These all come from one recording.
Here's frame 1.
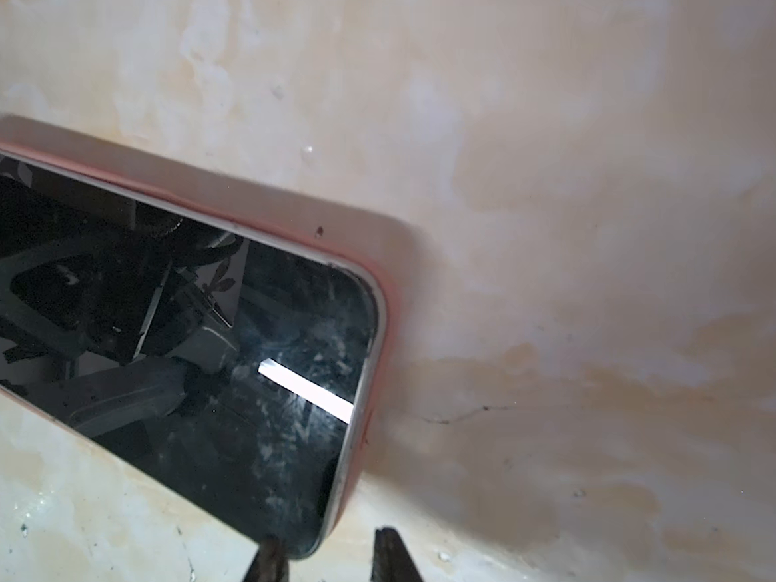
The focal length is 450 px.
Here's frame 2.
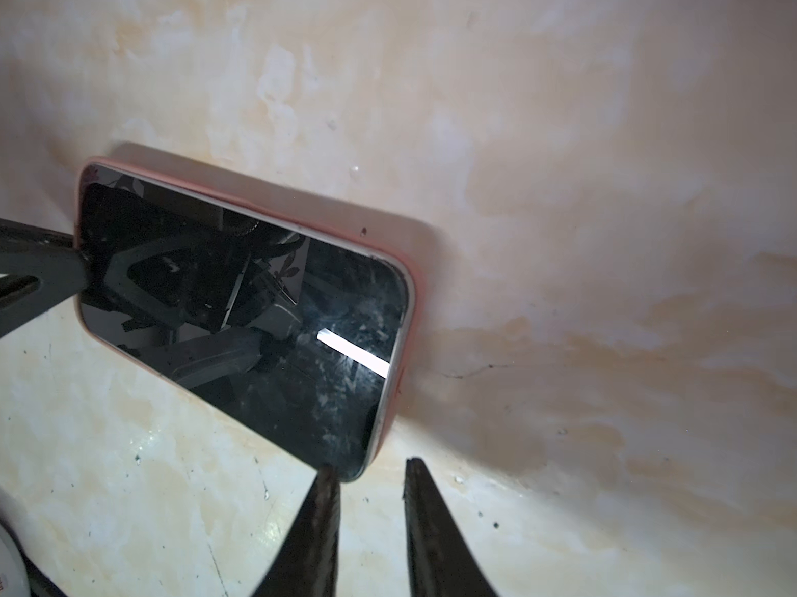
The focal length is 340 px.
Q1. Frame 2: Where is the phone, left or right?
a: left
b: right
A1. a: left

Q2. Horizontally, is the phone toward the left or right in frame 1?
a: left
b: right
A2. a: left

